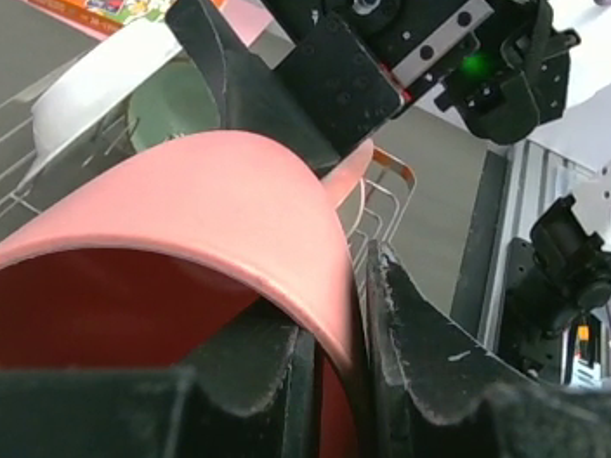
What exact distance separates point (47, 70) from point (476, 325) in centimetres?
51.6

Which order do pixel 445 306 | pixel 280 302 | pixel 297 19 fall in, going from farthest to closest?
pixel 445 306 > pixel 297 19 > pixel 280 302

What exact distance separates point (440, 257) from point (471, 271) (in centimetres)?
3.9

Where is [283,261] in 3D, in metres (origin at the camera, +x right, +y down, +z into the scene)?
(-0.003, 0.005, 0.103)

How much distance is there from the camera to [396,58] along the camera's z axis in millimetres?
281

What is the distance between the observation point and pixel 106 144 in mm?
656

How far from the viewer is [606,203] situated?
1.873 ft

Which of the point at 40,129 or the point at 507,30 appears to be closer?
the point at 507,30

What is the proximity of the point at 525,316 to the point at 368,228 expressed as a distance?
0.599ft

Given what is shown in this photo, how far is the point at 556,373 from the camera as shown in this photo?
2.157 feet

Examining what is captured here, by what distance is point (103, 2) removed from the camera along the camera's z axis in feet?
2.547

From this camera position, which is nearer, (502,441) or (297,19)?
(502,441)

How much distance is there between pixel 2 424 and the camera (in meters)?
0.035

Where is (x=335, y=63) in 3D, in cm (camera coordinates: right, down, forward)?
(1.3, -6.9, 27.6)

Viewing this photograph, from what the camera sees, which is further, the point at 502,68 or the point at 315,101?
the point at 502,68

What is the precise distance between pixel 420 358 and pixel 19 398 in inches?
2.22

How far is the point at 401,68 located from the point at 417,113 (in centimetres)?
63.1

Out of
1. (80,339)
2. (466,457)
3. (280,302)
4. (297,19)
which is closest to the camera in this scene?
(466,457)

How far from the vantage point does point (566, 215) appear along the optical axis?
24.14 inches

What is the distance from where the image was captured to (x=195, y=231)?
0.098 meters

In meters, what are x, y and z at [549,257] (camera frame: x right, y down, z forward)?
(0.229, 0.027, 0.628)

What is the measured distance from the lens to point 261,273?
9.6cm

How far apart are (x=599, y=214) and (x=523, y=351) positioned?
162mm
